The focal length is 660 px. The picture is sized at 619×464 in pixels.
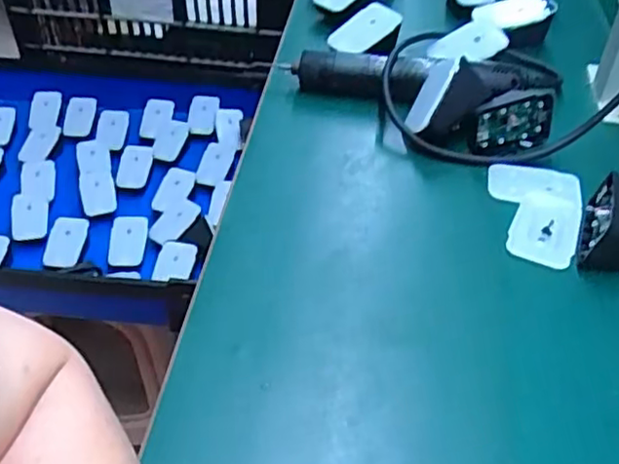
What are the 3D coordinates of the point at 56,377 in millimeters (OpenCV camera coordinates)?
(-107, 62, 277)

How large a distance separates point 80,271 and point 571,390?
54.8cm

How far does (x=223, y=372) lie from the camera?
1.275 feet

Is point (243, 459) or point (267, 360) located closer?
point (243, 459)

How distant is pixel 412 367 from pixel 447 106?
0.23 m

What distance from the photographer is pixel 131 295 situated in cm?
73.7

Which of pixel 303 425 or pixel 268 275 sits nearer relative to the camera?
pixel 303 425

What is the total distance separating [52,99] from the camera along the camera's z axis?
103.0 cm

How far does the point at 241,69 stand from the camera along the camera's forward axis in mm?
1007

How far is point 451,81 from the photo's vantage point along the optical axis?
527 millimetres

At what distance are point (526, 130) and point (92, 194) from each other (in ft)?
1.93

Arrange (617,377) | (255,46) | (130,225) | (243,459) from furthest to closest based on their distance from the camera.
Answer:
(255,46) → (130,225) → (617,377) → (243,459)

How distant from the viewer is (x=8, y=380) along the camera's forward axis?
0.25 metres

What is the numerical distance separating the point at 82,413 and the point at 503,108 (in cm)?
39.8

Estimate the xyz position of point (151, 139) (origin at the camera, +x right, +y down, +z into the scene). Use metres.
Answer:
(-0.237, -0.138, 0.984)

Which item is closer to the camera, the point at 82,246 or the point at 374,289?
the point at 374,289

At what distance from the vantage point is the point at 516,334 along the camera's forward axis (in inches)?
16.34

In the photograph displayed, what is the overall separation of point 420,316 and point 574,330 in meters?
0.10

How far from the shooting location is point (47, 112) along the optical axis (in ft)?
3.33

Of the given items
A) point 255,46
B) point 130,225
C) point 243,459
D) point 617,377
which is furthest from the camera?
point 255,46

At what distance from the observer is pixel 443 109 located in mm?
529

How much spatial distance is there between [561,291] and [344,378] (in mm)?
164

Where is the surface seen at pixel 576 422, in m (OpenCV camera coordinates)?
(0.149, 0.107, 0.371)
